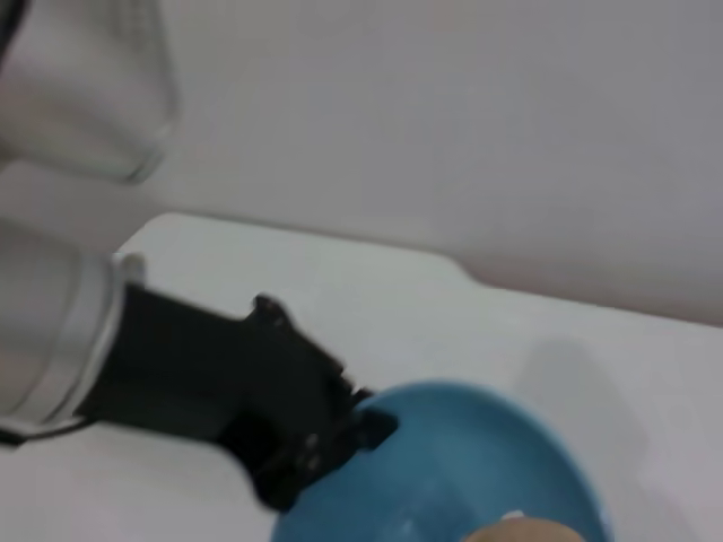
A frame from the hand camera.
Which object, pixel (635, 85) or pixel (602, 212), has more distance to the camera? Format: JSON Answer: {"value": "pixel (602, 212)"}
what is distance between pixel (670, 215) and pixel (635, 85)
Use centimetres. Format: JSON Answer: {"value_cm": 9.4}
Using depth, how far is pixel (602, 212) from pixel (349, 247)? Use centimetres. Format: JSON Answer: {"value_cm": 22.8}
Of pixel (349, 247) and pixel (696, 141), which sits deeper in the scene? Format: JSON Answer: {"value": "pixel (349, 247)"}
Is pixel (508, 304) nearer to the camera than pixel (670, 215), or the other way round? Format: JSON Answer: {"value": "pixel (670, 215)"}
